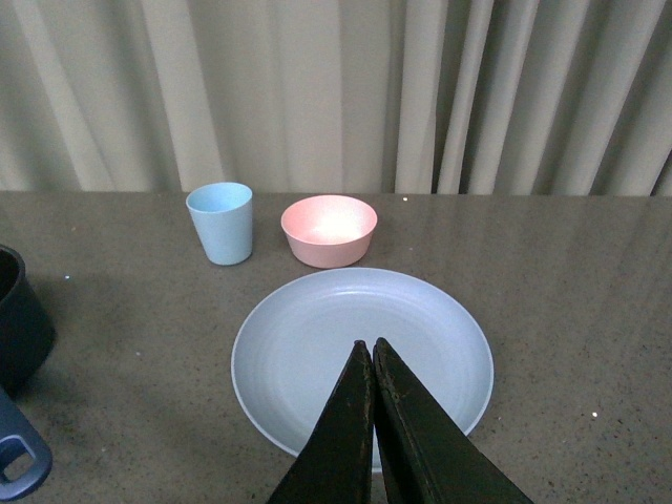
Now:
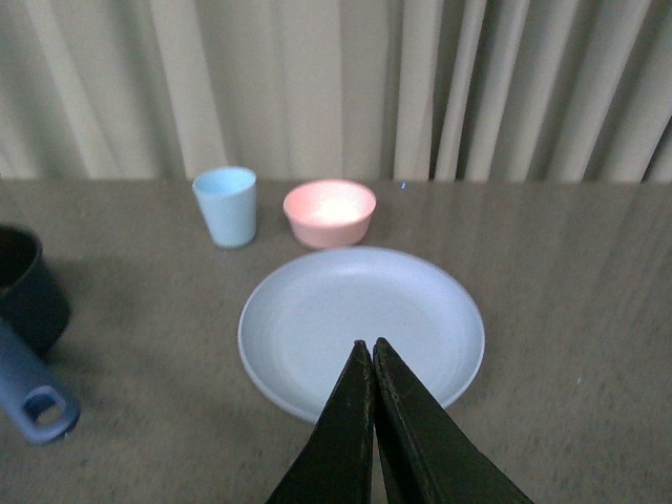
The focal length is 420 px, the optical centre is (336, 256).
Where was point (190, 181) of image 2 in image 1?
[185, 193]
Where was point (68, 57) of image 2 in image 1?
[60, 67]
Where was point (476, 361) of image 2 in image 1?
[485, 393]
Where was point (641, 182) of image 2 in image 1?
[650, 195]
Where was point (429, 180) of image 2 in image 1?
[432, 194]
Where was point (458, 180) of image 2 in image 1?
[461, 194]
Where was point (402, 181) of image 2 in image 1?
[404, 195]
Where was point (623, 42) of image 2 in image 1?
[632, 53]
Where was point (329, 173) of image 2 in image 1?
[328, 186]
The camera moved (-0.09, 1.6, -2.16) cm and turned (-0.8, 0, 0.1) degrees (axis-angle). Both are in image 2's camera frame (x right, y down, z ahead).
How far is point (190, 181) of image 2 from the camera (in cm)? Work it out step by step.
In image 1: (185, 193)
Lens distortion: small
With the camera's turn undone = (185, 193) rotated by (0.8, 0, -0.1) degrees = (185, 187)
Parallax in y = 187 - 181 = 6 px, too small to triangulate
Estimated depth ≈ 71.4 cm
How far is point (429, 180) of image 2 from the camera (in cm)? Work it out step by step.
In image 1: (432, 194)
Lens distortion: small
With the camera's turn undone = (432, 194) rotated by (0.8, 0, -0.1) degrees = (432, 188)
Parallax in y = 188 - 180 = 8 px, too small to triangulate
Estimated depth ≈ 71.9 cm
